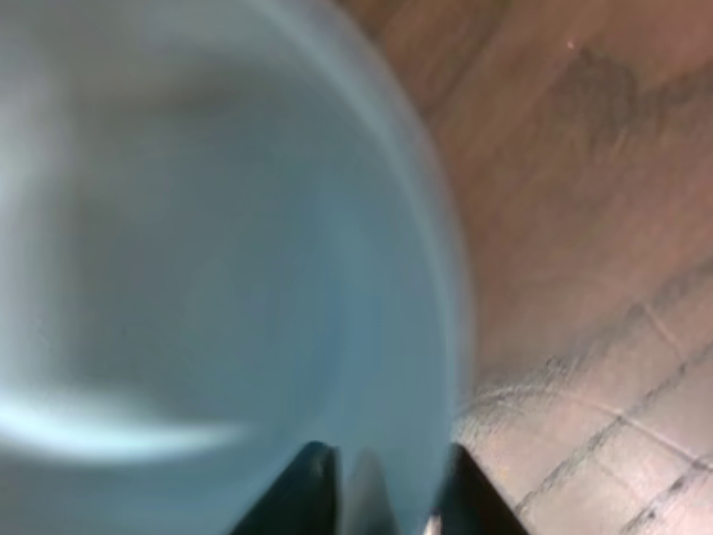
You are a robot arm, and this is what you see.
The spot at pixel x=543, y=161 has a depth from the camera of 12 cm.
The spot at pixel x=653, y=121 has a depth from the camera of 12 cm.
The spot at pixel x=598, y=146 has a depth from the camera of 12 cm.
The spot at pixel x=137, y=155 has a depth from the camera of 12 cm.
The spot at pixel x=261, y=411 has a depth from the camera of 13 cm.
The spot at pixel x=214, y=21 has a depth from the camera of 12 cm.
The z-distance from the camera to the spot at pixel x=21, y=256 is 12 cm.
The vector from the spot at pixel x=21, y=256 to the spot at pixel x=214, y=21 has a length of 6 cm.
